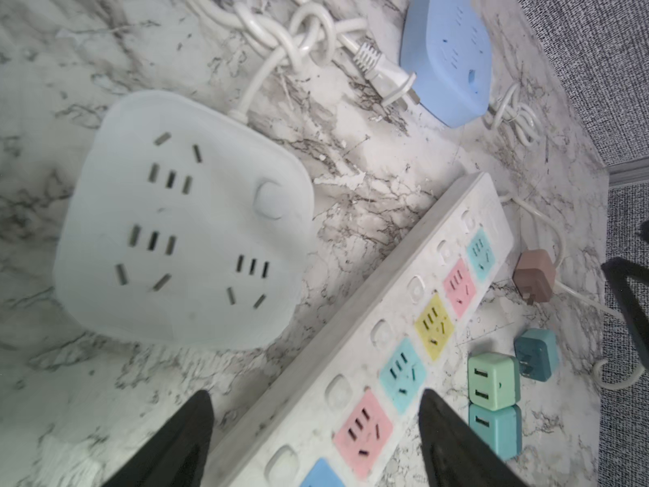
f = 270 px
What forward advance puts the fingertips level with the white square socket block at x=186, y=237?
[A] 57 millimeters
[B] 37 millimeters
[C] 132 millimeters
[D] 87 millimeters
B
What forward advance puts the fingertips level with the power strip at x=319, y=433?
22 millimeters.
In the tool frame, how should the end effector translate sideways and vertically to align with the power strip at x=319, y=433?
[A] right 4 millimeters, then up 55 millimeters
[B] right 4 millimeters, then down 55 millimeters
B
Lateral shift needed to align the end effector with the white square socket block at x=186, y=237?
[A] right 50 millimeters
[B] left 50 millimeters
B
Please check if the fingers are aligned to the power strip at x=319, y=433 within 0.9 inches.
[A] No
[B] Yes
A
